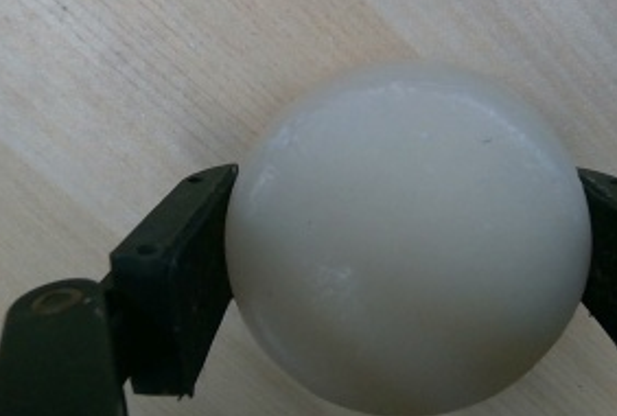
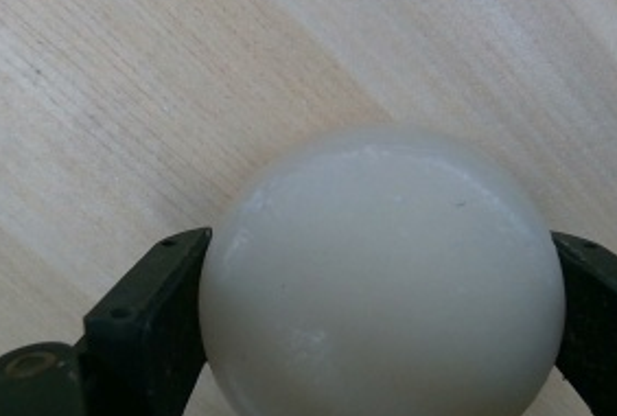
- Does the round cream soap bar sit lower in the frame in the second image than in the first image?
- yes
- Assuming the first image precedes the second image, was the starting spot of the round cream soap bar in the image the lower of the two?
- no
